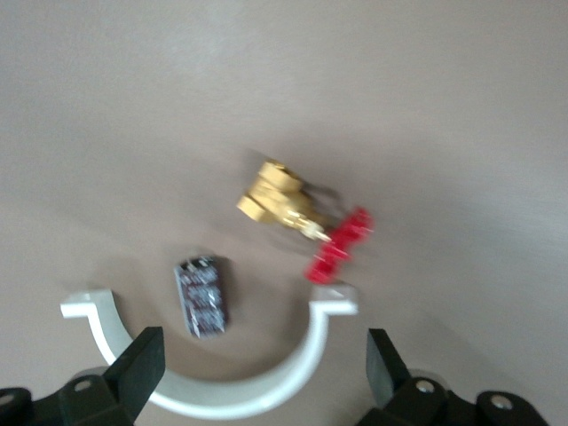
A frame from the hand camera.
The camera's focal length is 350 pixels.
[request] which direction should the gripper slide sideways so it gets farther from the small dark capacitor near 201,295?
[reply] right
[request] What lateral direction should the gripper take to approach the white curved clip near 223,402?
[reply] left
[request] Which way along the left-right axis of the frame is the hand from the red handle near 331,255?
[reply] left
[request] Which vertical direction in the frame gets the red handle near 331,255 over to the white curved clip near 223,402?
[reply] down
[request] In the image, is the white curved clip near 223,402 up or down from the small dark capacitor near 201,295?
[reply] down
